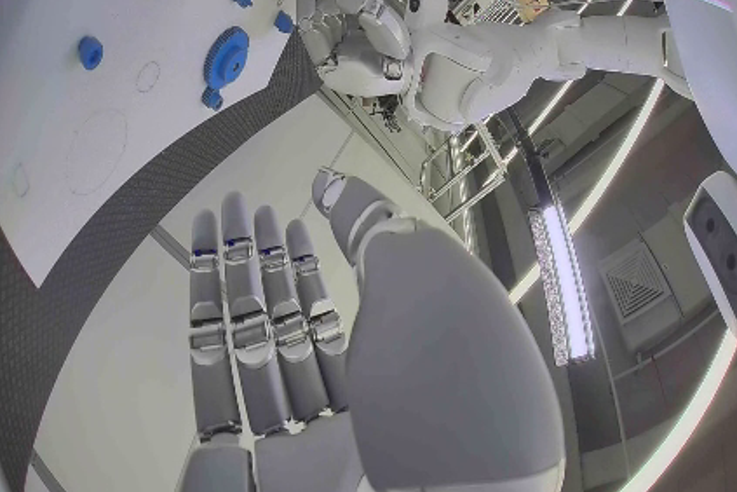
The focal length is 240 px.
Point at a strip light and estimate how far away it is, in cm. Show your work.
Location: (560, 287)
Edge pixels: (548, 206), (576, 359)
Size in pixels = √((576 - 548)² + (359 - 206)²) = 156 px
Real size ≈ 36.3 cm
Depth = focal length · real size / size in pixels = 240 · 36.3 / 156 = 55.8 cm
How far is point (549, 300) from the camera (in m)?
0.558
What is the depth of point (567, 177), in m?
2.598
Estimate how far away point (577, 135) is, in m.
2.500
